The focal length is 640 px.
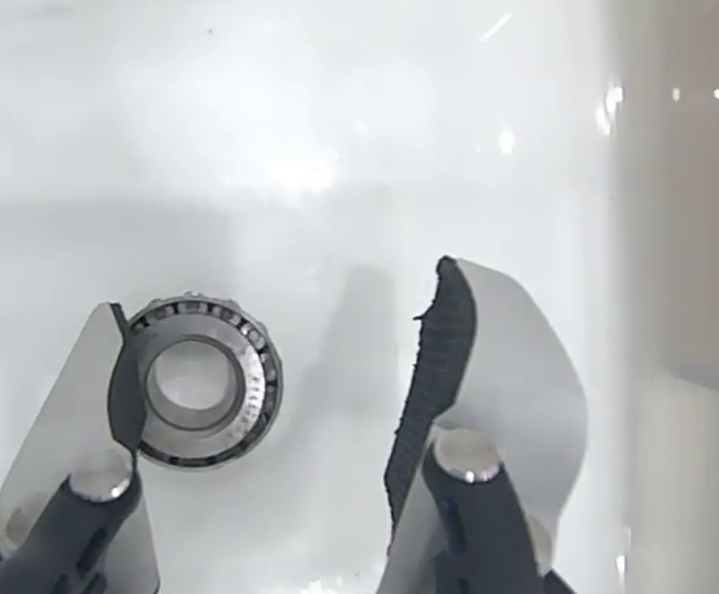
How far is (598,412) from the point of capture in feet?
0.536

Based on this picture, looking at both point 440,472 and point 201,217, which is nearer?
point 440,472

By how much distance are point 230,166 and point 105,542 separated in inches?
3.51

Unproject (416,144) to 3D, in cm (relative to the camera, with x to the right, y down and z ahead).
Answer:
(1.2, -3.5, 14.8)

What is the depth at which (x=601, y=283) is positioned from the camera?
0.160 m

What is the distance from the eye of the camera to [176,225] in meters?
0.139

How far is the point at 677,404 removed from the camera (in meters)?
0.152

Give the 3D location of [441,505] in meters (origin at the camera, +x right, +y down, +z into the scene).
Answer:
(0.010, 0.026, 0.080)

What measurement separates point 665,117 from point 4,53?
0.143 metres

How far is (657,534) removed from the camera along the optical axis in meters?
0.163

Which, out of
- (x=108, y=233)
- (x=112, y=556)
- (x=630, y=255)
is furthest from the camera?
(x=630, y=255)

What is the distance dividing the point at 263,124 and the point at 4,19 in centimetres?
6.0

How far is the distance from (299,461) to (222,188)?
0.067 meters

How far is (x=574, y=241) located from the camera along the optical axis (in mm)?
157

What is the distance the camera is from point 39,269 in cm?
13.4

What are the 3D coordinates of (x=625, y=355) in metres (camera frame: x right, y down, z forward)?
(0.063, 0.014, 0.162)

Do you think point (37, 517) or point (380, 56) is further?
point (380, 56)

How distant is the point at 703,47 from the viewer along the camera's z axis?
132mm

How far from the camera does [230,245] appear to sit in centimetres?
14.2

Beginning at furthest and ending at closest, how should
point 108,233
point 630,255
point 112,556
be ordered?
point 630,255 → point 108,233 → point 112,556

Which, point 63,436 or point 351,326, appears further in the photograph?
point 351,326

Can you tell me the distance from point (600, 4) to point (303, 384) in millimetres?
109

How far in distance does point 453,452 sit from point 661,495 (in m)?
0.101
